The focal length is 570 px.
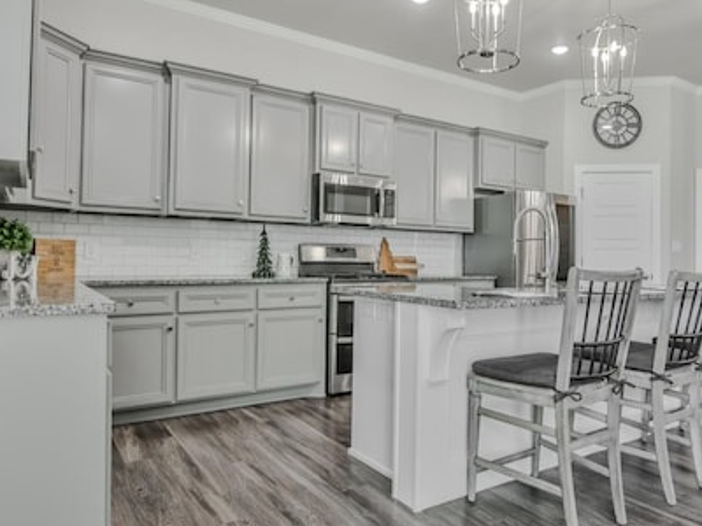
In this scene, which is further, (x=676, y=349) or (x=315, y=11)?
(x=315, y=11)

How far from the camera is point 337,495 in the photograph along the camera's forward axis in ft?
8.30

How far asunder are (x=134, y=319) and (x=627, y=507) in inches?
113

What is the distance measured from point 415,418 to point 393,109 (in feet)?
10.6

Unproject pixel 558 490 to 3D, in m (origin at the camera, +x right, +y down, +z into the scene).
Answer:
(0.77, 0.84, 2.06)

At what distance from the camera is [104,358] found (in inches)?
75.1

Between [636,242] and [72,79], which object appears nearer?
[72,79]

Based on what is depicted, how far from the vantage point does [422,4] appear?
4135mm

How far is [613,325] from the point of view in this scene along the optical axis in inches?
85.3

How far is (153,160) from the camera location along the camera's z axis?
13.0 ft

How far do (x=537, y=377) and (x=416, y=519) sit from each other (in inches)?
29.7

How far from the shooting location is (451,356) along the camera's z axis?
94.9 inches

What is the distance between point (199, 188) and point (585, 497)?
3073 millimetres

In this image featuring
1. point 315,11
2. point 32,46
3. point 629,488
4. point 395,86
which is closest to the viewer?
point 32,46

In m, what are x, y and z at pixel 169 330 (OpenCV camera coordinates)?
(-1.13, 0.42, 3.75)

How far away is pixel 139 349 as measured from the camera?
12.0 ft

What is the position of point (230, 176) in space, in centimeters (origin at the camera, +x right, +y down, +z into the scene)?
(-85, -63, 418)

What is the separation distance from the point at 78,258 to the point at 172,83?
4.39 feet

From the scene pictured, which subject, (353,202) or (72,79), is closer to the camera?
(72,79)

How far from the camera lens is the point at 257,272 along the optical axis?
4.48 m

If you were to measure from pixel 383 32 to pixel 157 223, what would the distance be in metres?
2.37

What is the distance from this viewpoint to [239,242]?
456 cm

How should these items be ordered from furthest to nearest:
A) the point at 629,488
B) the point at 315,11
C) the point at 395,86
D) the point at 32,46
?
1. the point at 395,86
2. the point at 315,11
3. the point at 629,488
4. the point at 32,46
